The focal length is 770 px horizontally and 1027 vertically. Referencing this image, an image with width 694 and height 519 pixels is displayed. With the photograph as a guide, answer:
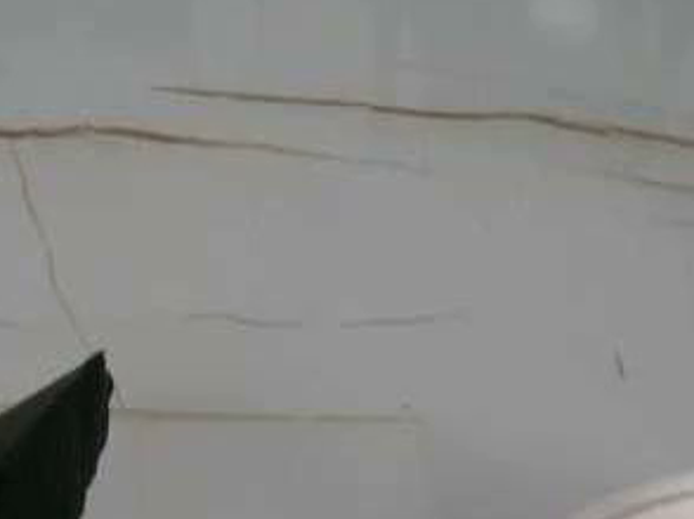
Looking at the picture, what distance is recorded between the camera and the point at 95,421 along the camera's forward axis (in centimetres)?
11.1

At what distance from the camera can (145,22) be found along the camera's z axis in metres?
0.401

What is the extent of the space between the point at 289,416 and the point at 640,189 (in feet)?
0.641

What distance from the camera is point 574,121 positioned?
0.386 metres

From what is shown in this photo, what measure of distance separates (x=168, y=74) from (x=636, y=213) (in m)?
0.227

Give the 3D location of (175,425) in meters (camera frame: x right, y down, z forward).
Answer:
(-0.060, 0.044, 0.263)

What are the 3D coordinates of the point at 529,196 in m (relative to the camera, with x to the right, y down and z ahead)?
(0.084, -0.021, 0.351)

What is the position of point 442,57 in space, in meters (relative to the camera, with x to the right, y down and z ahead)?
(0.050, -0.078, 0.407)

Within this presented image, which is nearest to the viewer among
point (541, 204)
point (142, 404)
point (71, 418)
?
point (71, 418)

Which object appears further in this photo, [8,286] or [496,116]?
[496,116]

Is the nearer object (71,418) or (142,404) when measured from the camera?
(71,418)

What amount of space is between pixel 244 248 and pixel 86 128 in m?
0.093

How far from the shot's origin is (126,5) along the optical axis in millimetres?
407

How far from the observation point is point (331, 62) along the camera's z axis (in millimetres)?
396

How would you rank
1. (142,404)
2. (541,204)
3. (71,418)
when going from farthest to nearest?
(541,204) → (142,404) → (71,418)

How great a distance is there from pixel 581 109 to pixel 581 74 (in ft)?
0.084

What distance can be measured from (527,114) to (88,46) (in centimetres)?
21.9

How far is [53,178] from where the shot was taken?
0.329 m

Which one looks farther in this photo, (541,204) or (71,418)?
(541,204)

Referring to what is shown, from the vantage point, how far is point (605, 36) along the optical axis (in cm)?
43.4

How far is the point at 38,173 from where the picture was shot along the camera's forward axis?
0.330m

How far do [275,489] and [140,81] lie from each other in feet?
0.615

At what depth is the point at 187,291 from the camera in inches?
11.79
